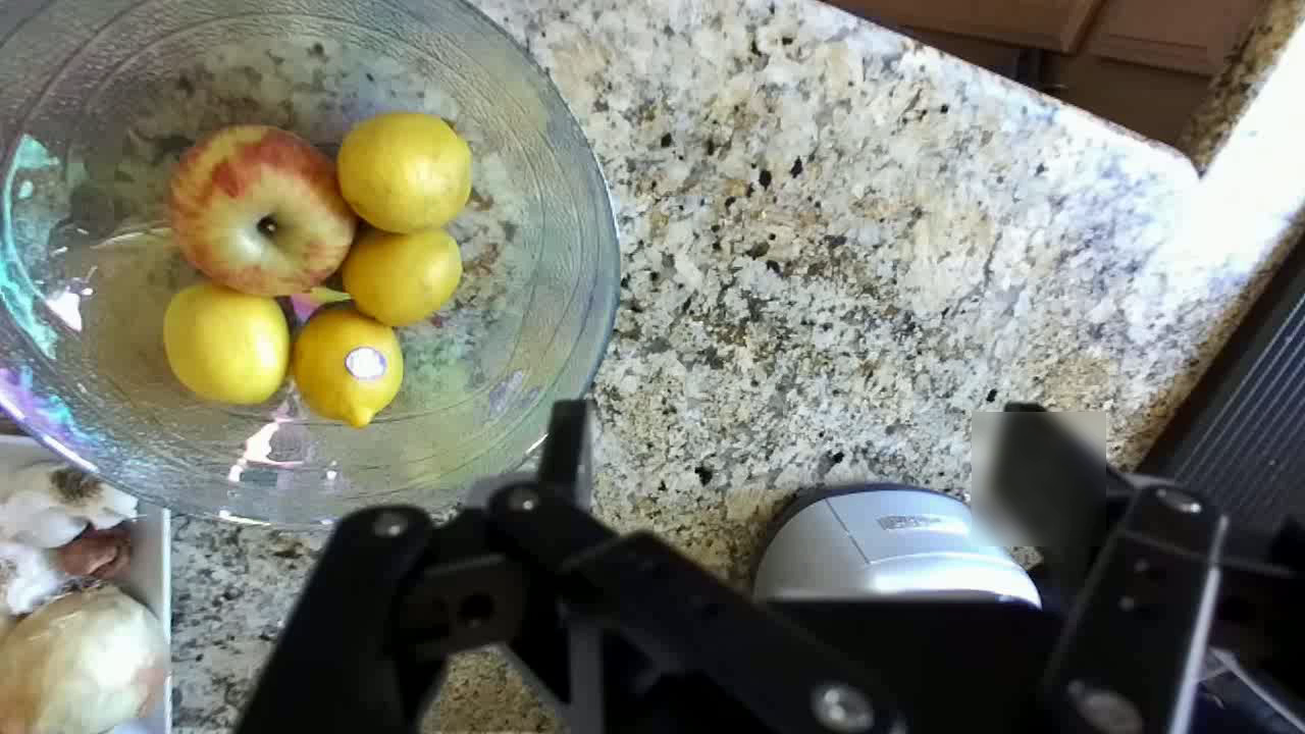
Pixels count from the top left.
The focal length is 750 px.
Question: Gust hitting the apple on its centre-facing side: would it move right or left in the photo?
Answer: left

Question: With scissors working up from the picture's bottom, which of the yellow lemon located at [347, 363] or the apple do they reach first?
Answer: the yellow lemon

